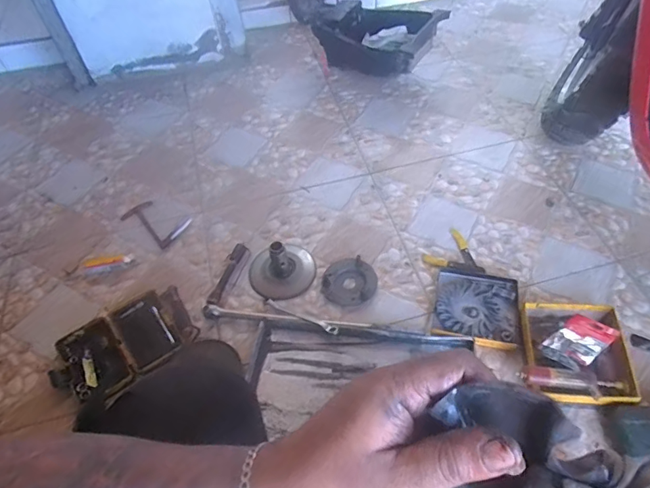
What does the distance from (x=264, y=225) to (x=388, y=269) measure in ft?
0.957

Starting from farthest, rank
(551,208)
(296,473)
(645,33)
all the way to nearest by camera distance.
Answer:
(551,208), (645,33), (296,473)

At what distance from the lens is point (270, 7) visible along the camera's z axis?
4.939ft

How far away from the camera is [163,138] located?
1.268 m

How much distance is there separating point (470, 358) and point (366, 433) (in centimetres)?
6.2

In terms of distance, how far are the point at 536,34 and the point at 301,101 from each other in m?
0.805

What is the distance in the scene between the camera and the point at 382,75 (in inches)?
54.10

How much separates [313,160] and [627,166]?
755 millimetres

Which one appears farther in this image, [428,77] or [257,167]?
[428,77]

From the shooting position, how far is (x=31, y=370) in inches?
34.56

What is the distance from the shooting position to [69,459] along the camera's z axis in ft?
0.937

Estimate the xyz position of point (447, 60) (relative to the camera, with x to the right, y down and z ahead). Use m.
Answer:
(0.377, -0.559, 1.432)

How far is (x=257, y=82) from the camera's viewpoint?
1.400m

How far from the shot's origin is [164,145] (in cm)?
125.2

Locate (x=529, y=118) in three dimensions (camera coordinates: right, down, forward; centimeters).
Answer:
(54.1, -33.1, 122.5)

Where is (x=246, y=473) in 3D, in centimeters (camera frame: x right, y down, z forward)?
(-3.9, 11.6, 24.4)

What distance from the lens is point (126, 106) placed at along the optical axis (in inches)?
52.23

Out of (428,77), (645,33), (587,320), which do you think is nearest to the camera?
(645,33)

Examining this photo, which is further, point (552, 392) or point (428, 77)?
point (428, 77)

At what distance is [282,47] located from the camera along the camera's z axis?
1496mm

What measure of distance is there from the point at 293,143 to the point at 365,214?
298mm

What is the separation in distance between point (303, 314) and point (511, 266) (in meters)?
0.434

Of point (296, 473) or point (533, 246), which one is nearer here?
point (296, 473)
